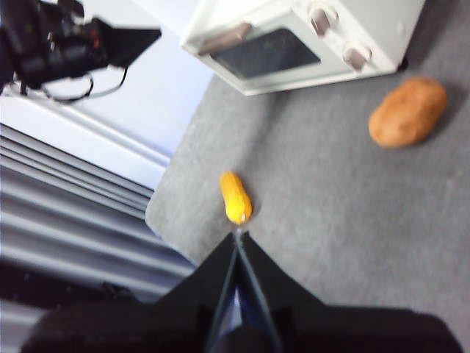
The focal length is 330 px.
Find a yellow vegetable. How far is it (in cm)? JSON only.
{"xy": [237, 201], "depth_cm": 56.6}
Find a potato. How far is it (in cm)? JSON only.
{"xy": [408, 113], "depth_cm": 36.9}
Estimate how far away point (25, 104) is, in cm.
124.5
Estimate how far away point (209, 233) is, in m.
0.654
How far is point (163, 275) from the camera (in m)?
1.726
